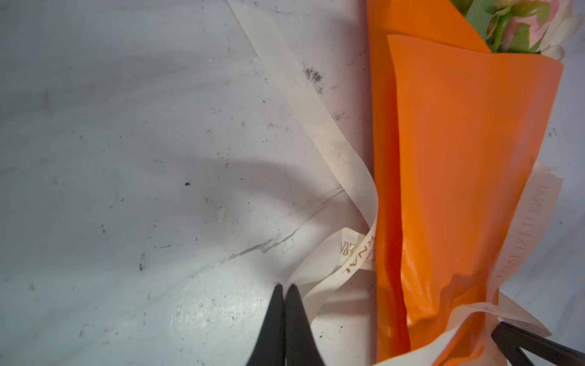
Left of the end effector or right of it, where's the ribbon at pixel (316, 104)?
A) right
B) left
A) right

gripper pushed 54 mm where it points... still short of the ribbon at pixel (316, 104)?
A) No
B) Yes
B) Yes

